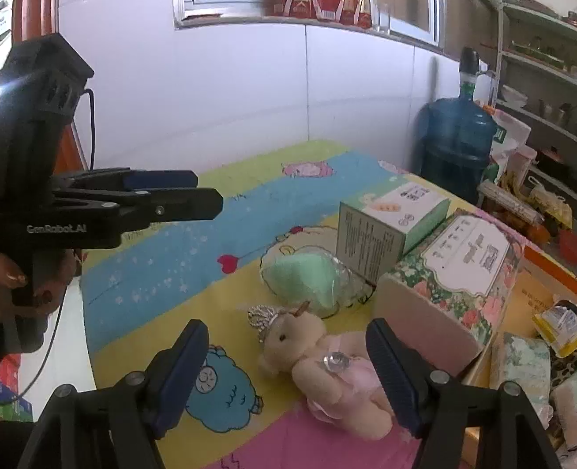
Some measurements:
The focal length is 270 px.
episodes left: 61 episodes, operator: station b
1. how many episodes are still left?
61 episodes
2. the point at 119,166 further from lens than the colourful cartoon cloth at 248,225
(yes/no)
yes
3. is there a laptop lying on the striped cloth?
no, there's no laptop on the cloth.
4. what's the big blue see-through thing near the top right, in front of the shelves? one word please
bottle
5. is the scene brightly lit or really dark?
brightly lit
6. Range to the small teddy bear at 327,366?
5.5 in
